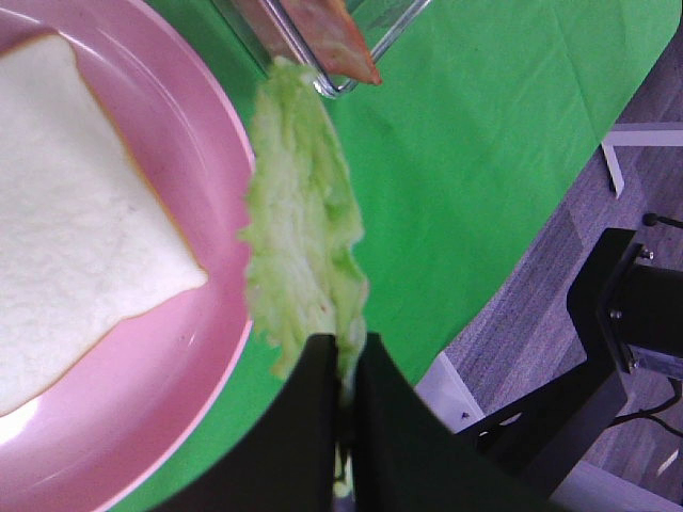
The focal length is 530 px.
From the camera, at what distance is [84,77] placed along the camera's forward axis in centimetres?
18.8

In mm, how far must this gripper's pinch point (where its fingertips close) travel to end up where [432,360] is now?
253

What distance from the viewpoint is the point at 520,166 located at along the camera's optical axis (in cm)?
39.2

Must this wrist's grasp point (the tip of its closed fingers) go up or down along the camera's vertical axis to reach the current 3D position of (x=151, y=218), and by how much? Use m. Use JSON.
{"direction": "up", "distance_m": 0.037}

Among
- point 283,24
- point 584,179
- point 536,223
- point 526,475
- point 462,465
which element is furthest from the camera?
point 584,179

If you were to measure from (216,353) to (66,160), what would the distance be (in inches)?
3.86

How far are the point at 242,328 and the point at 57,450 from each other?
0.273ft

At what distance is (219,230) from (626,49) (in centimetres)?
41.6

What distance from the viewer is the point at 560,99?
1.354 ft

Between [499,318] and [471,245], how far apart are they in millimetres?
1293

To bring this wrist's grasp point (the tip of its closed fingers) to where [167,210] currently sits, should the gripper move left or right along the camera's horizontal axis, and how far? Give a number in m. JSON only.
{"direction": "left", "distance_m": 0.068}

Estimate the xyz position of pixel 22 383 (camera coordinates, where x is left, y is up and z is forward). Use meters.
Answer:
(0.109, -0.052, 0.183)

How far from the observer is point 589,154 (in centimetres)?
45.0

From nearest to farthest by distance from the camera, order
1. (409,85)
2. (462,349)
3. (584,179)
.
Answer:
(409,85)
(462,349)
(584,179)

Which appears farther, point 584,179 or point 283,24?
point 584,179

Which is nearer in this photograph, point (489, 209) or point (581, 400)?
point (489, 209)

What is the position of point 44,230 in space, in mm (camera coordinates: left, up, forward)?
(100, 1, 180)

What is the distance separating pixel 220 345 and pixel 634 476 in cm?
263.7

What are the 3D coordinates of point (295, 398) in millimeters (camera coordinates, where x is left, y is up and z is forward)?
(7, -28, 88)

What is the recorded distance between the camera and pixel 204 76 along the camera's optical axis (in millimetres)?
203

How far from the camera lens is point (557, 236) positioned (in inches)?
67.55

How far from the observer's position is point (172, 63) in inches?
7.93

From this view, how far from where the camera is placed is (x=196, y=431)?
0.255 meters

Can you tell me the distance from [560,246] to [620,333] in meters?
1.387

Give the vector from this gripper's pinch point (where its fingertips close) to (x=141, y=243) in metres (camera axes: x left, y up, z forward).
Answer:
(0.075, 0.027, 0.081)

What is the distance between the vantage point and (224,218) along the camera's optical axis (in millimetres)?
229
